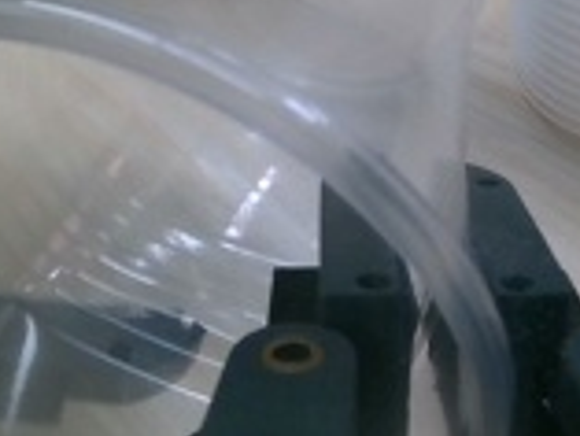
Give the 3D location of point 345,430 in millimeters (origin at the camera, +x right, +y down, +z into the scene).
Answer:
(4, 15, 59)

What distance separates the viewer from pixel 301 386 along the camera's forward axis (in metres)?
0.064

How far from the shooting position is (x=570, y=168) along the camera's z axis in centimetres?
20.2

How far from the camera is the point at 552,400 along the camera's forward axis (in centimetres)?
7.2

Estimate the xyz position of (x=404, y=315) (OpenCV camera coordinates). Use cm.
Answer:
(1.1, 0.9, 7.6)

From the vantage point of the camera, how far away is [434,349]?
7.9cm

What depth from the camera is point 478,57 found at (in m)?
0.230

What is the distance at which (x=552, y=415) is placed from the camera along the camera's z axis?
76mm

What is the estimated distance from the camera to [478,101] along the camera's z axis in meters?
0.221

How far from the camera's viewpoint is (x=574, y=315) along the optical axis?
77mm

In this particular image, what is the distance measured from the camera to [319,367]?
66mm

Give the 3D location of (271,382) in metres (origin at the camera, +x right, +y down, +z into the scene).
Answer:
(-0.001, 0.013, 0.065)
